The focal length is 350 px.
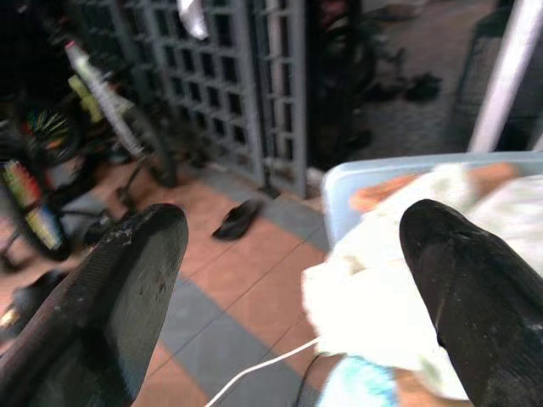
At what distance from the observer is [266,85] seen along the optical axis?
1210 millimetres

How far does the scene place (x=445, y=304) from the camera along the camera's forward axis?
0.079 metres

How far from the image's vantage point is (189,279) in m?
1.130

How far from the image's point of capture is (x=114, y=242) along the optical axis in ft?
0.231

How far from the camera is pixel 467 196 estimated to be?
1.002ft

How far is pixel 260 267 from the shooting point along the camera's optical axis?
44.95 inches

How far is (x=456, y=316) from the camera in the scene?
0.074m

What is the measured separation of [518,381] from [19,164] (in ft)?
4.757

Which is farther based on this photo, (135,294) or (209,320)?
(209,320)

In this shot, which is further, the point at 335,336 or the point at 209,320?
the point at 209,320

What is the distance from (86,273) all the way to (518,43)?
1.047 metres

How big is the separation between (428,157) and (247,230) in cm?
87.1

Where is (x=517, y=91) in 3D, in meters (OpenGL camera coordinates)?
(0.613, 0.283, -0.864)

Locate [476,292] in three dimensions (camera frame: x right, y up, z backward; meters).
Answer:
(0.040, -0.018, -0.068)

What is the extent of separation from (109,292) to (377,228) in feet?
0.926

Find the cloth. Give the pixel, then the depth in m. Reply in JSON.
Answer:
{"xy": [382, 289], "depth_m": 0.272}

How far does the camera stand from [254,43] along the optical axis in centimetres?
112.7
